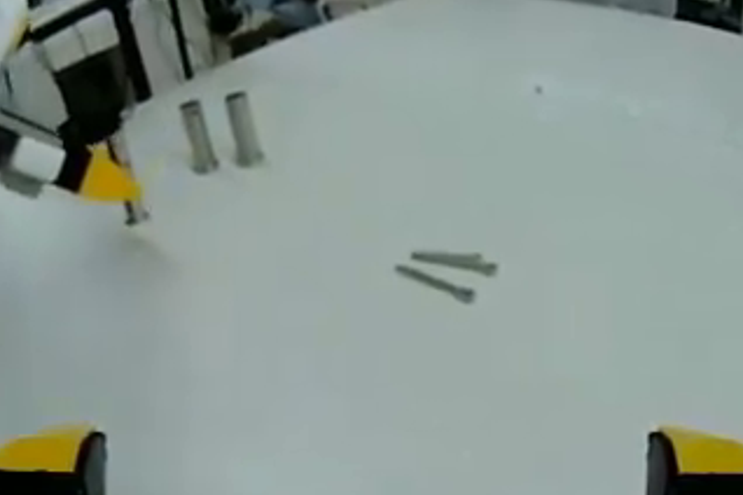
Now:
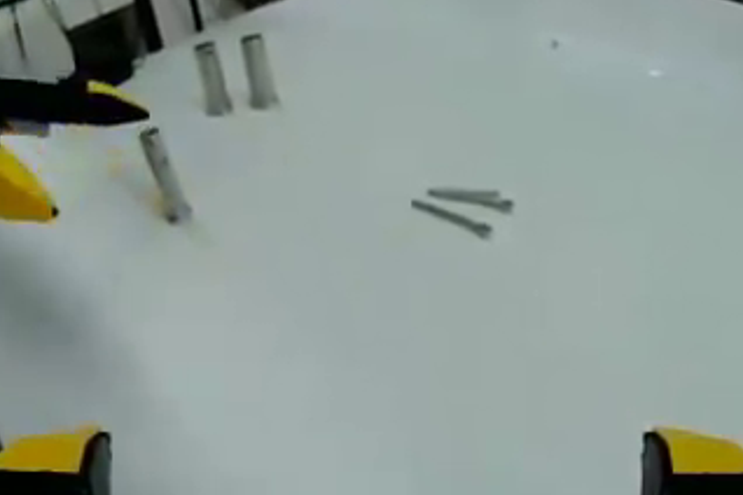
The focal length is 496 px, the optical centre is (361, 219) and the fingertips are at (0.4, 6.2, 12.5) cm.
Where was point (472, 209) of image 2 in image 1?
[455, 273]
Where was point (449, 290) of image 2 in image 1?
[433, 355]
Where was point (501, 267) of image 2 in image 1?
[485, 326]
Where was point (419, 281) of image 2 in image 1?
[403, 346]
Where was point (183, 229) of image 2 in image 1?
[170, 285]
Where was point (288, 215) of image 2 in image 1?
[274, 278]
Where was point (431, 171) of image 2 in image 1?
[413, 229]
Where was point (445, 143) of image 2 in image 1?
[427, 194]
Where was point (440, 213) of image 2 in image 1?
[423, 278]
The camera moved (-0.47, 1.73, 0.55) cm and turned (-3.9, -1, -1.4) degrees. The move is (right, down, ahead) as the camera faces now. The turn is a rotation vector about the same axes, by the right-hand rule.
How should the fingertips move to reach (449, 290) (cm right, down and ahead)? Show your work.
Same point in image 1: (433, 355)
Lens distortion: too large to triangulate
Estimated depth ≈ 23.9 cm
Right of the camera = (x - centre x) * depth / focal length = (449 - 361) * 23.9 / 496 = 4.2 cm
Down from the camera = (y - centre y) * depth / focal length = (290 - 219) * 23.9 / 496 = 3.4 cm
From the fingertips = (right, down, depth) - fingertips = (4.2, 3.4, 23.9) - (0.4, 6.2, 12.5) = (3.8, -2.8, 11.4) cm
Is that point where the fingertips would close? no
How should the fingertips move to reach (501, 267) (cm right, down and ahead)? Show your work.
Same point in image 1: (485, 326)
Lens distortion: too large to triangulate
Estimated depth ≈ 24.8 cm
Right of the camera ≈ 7.2 cm
Down from the camera ≈ 2.5 cm
From the fingertips = (right, down, depth) - fingertips = (7.2, 2.5, 24.8) - (0.4, 6.2, 12.5) = (6.8, -3.7, 12.3) cm
Is that point where the fingertips would close? no
